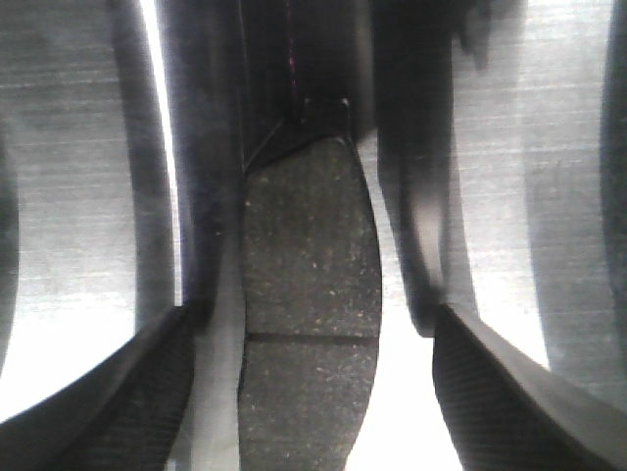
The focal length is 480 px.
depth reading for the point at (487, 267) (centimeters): 13.4
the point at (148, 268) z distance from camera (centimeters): 13.3
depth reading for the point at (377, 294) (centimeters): 11.2
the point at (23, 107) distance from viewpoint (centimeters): 11.9
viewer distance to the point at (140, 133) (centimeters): 12.1
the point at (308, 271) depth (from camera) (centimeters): 11.0
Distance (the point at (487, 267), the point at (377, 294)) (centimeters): 4.0
